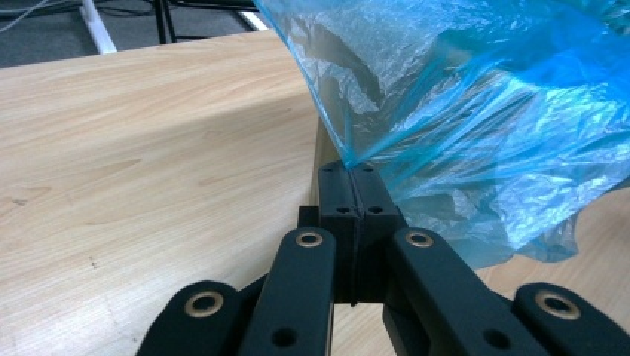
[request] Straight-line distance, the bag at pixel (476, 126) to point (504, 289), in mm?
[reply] 217 millimetres
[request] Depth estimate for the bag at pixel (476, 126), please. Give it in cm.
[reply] 12.6 centimetres
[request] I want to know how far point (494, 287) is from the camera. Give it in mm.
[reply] 278 millimetres
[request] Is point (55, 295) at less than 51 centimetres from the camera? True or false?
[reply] True
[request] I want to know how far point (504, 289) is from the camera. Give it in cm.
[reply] 27.8 centimetres
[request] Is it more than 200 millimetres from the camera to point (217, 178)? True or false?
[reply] True
